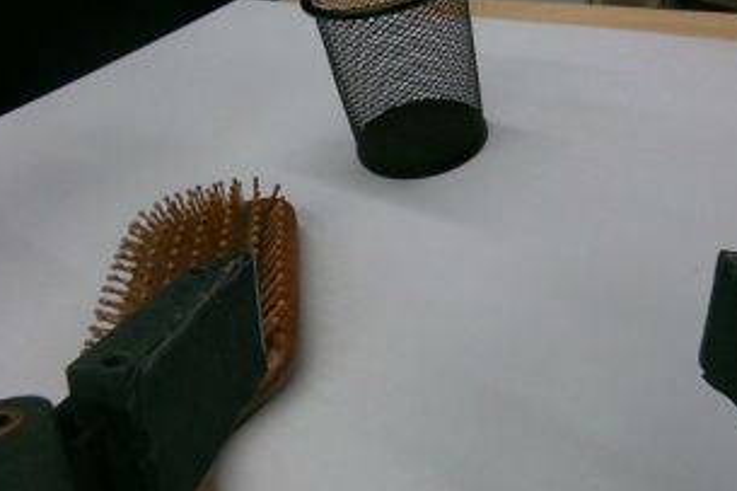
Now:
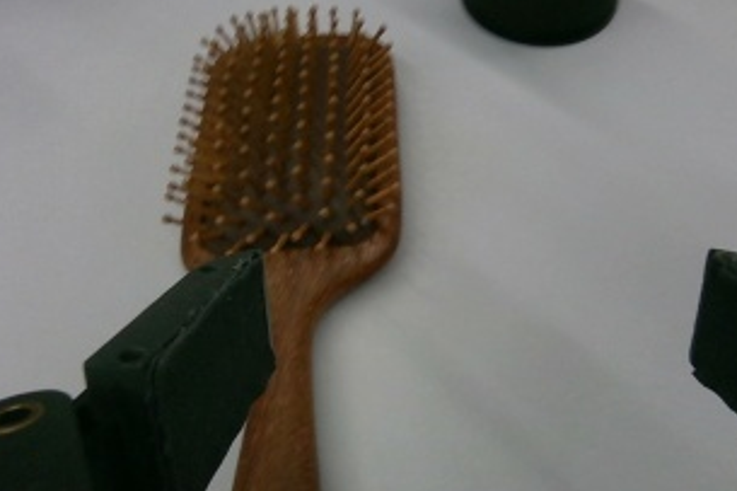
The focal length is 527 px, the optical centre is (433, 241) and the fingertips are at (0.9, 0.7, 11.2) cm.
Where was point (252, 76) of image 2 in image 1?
[178, 238]
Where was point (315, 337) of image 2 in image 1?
[221, 462]
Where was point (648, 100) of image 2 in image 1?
[524, 198]
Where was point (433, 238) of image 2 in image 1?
[336, 349]
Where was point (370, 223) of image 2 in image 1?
[266, 342]
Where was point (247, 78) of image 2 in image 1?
[173, 241]
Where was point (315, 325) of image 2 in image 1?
[216, 447]
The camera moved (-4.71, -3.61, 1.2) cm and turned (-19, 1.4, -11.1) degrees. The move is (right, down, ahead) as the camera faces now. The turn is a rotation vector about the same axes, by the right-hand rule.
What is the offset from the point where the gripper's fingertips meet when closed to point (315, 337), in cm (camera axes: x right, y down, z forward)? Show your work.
Match in image 1: (221, 462)
Lens distortion: small
With the camera's turn undone = (221, 462) rotated by (19, -1.4, 11.1) degrees = (200, 235)
Shift in x = 200 − 315 = -115 px
Pixels from centre = 200 − 433 = -233 px
Depth = (focal length × move right − pixels from centre × move ahead) ÷ shift = (527 × (-4.71) − (-233) × 1.2) ÷ (-115) = (-2482.17 − (-279.6)) ÷ (-115) = -2202.57 ÷ (-115) = 19.2 cm
Right of the camera = (x − centre x) × depth ÷ focal length = (315 − 433) × 19.2 ÷ 527 = -4.3 cm
Down from the camera = (y − centre y) × depth ÷ focal length = (337 − 241) × 19.2 ÷ 527 = 3.5 cm
From the fingertips = (right, down, depth) − fingertips = (-4.3, 3.5, 19.2) − (0.9, 0.7, 11.2) = (-5.2, 2.8, 8.0) cm
Between the fingers? no
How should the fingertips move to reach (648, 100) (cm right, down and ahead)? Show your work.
Match in image 1: (524, 198)
Lens distortion: small
With the camera's turn undone = (524, 198) rotated by (19, -1.4, 11.1) degrees = (543, 31)
Shift in x = 543 − 648 = -105 px
Pixels from centre = 543 − 433 = 110 px
Depth = (focal length × move right − pixels from centre × move ahead) ÷ shift = (527 × (-4.71) − 110 × 1.2) ÷ (-105) = (-2482.17 − 132) ÷ (-105) = -2614.17 ÷ (-105) = 24.9 cm
Right of the camera = (x − centre x) × depth ÷ focal length = (648 − 433) × 24.9 ÷ 527 = 10.2 cm
Down from the camera = (y − centre y) × depth ÷ focal length = (100 − 241) × 24.9 ÷ 527 = -6.7 cm
From the fingertips = (right, down, depth) − fingertips = (10.2, -6.7, 24.9) − (0.9, 0.7, 11.2) = (9.3, -7.4, 13.7) cm
Between the fingers? no
